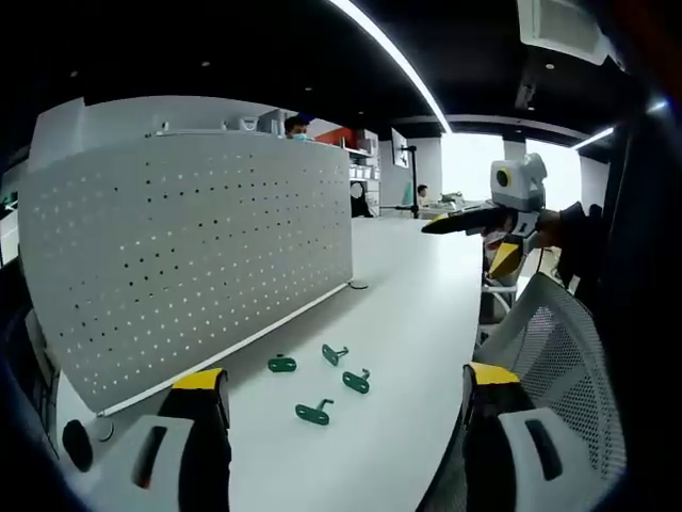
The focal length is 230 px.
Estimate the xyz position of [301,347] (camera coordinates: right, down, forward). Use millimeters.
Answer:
(-76, 147, 381)

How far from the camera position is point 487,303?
1.070m

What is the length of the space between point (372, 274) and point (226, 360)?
0.497 meters

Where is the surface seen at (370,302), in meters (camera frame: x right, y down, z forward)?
(0.065, 0.090, 0.536)

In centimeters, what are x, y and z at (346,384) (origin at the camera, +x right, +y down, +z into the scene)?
(0.5, 17.0, 28.9)

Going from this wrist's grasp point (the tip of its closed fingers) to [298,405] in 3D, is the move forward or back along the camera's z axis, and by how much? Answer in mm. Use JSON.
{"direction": "forward", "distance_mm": 108}

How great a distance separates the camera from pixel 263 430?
21.0 centimetres

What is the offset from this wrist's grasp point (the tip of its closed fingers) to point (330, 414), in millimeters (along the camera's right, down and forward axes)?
(-13, 140, 118)

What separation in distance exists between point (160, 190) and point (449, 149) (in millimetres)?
5912

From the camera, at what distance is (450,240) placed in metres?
1.147

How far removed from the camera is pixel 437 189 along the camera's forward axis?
16.205 ft

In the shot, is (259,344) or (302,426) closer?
(302,426)

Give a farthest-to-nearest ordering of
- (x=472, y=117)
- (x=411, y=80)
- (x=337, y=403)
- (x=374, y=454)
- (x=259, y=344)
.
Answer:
(x=472, y=117) > (x=411, y=80) > (x=259, y=344) > (x=337, y=403) > (x=374, y=454)

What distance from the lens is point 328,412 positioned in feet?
0.803

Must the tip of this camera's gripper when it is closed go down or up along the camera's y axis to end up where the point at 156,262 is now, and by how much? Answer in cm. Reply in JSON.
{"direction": "up", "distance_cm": 5.3}

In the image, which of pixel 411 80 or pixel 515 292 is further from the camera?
pixel 411 80

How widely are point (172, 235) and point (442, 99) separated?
479.2 cm

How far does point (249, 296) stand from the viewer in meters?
0.381

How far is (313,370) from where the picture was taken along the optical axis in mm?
323

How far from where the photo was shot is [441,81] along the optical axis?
252.9cm

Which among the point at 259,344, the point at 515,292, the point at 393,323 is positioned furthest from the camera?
the point at 515,292

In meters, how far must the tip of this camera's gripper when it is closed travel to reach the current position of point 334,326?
0.325

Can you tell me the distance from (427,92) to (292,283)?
11.474ft

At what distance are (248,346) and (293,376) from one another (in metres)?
0.122

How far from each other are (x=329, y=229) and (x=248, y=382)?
14.90 inches

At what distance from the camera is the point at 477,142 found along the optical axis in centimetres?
422.5

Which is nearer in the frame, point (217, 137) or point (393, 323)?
point (217, 137)
